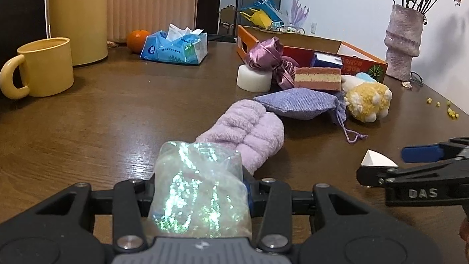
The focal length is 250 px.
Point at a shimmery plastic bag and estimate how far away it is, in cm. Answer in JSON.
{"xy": [200, 196], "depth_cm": 9.3}
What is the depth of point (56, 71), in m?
0.341
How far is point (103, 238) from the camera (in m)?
0.150
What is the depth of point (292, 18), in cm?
247.6
